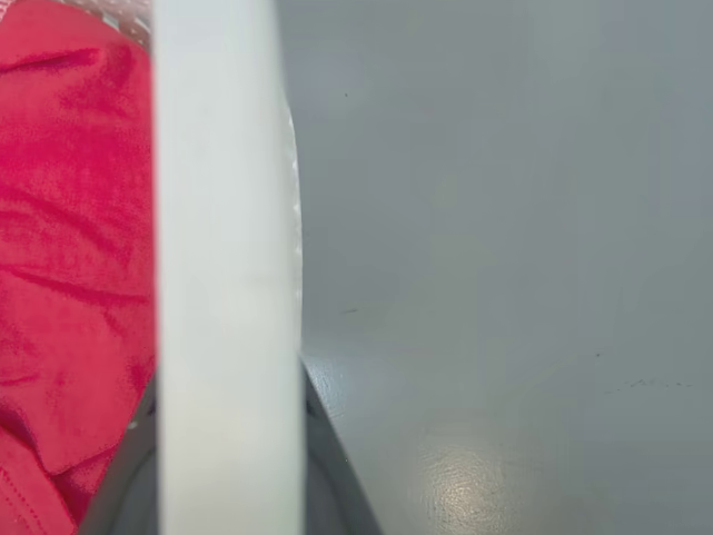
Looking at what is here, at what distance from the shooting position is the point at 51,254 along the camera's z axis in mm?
137

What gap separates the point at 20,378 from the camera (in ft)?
0.46

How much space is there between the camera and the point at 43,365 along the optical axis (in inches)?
5.56

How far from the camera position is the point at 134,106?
138 millimetres

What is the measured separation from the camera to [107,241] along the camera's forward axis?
0.466 ft

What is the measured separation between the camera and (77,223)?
13.9 cm

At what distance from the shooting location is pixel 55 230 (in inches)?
5.41

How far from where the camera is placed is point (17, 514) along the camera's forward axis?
0.465 feet
